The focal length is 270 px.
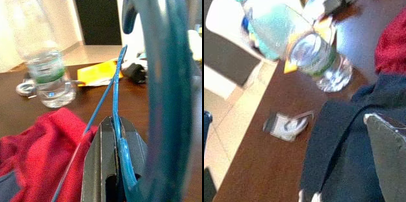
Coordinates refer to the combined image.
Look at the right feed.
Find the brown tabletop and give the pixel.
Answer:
[256, 182]

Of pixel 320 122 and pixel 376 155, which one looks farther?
pixel 320 122

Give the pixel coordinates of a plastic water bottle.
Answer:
[298,39]

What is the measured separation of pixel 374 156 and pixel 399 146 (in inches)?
0.80

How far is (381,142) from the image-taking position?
0.104m

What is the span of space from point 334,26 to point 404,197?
568 millimetres

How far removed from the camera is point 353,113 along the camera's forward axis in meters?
0.265

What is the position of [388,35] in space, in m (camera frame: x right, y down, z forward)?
(0.137, -0.108, 0.454)

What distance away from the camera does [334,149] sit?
266mm

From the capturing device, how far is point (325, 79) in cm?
48.4

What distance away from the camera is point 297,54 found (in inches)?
17.21

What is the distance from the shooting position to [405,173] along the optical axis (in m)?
0.087

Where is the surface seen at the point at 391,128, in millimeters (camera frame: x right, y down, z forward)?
(30, 10, 99)

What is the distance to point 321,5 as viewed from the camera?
709mm

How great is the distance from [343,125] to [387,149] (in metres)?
0.174

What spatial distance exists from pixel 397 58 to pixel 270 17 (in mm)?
203

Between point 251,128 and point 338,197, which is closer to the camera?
point 338,197

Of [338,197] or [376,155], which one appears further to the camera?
[338,197]

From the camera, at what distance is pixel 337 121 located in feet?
0.929
